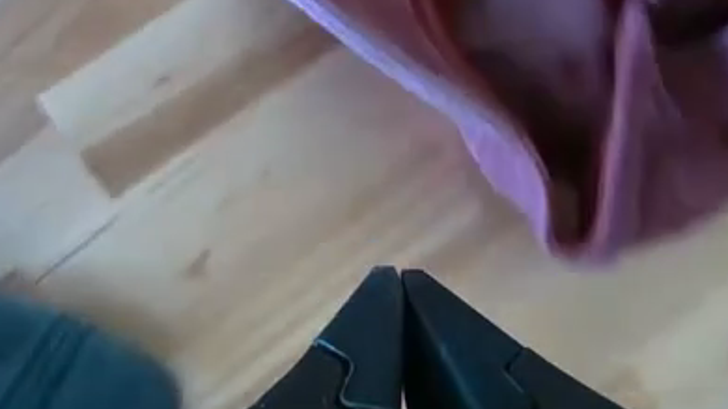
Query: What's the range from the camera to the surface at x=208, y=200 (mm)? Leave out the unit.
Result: 224
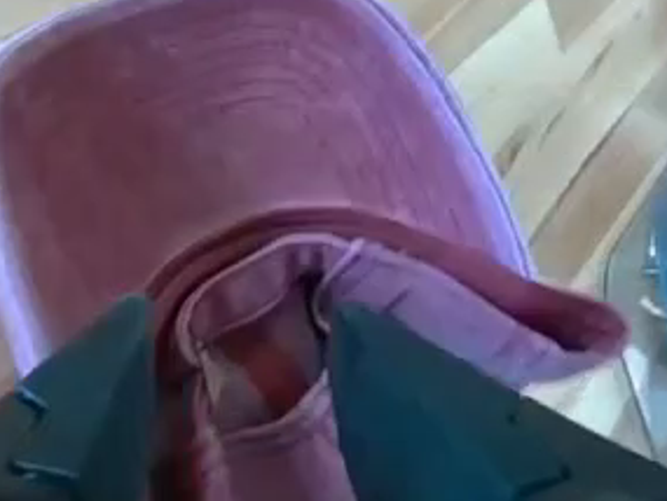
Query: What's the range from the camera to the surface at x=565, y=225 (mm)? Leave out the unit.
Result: 401
